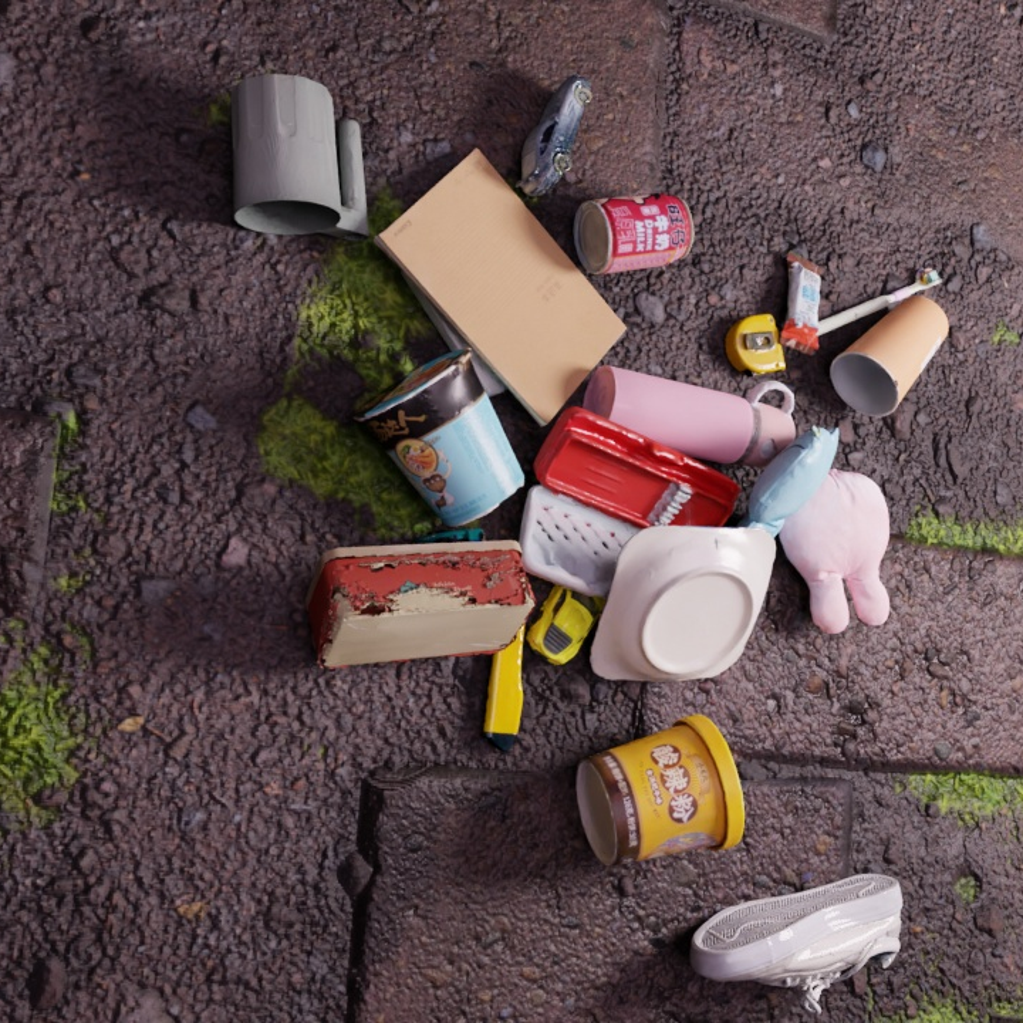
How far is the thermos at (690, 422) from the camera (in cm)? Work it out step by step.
Opposite edges: (582, 406), (795, 425)
Actual size across the view: about 19.7 cm
Size in pixels = sqrt((795 - 582)^2 + (425 - 406)^2) = 214 px
Focal length: about 1300 px
Distance = focal length * actual size / size in pixels = 1300 * 19.7 / 214 = 119.7 cm
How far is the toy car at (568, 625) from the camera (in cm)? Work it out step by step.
Opposite edges: (585, 595), (547, 661)
Actual size across the view: about 6.7 cm
Size in pixels = sqrt((585 - 547)^2 + (661 - 595)^2) = 76 px
Distance = focal length * actual size / size in pixels = 1300 * 6.7 / 76 = 114.6 cm
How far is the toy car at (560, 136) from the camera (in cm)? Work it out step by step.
Opposite edges: (573, 76), (535, 198)
Actual size across the view: about 11.5 cm
Size in pixels = sqrt((573 - 535)^2 + (198 - 76)^2) = 128 px
Distance = focal length * actual size / size in pixels = 1300 * 11.5 / 128 = 116.8 cm
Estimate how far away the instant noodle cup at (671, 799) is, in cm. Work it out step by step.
Opposite edges: (576, 790), (742, 790)
Actual size across the view: about 14.4 cm
Size in pixels = 742 - 576 = 166 px
Distance = focal length * actual size / size in pixels = 1300 * 14.4 / 166 = 112.8 cm
